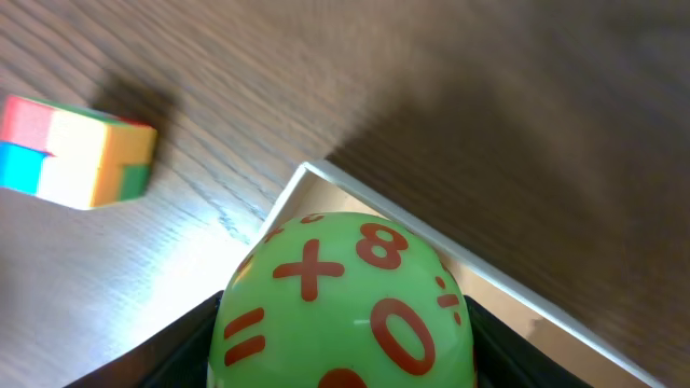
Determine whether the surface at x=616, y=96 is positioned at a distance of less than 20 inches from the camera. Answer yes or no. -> yes
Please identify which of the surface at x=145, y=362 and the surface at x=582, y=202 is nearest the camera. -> the surface at x=145, y=362
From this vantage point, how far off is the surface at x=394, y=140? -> 8.9 inches
